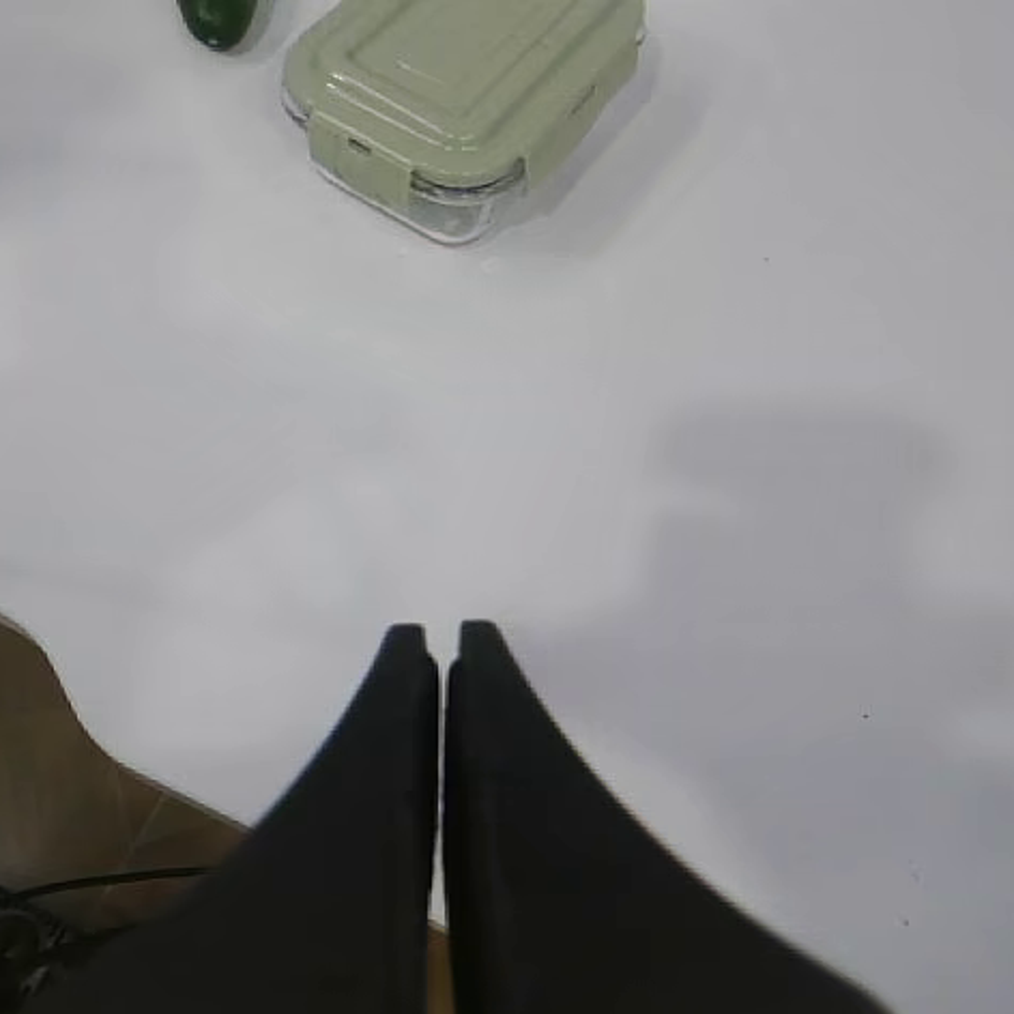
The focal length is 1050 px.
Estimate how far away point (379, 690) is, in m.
0.100
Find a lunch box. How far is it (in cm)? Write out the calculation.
Position in the image: (467, 91)
Edge pixels: (297, 122), (596, 122)
Size in the image = 596 − 297 = 299 px
Actual size ≈ 11.8 cm
Distance = focal length × actual size ÷ size in the image = 1050 × 11.8 ÷ 299 = 41.4 cm
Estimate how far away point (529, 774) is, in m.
0.085
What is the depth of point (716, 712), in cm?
33.6
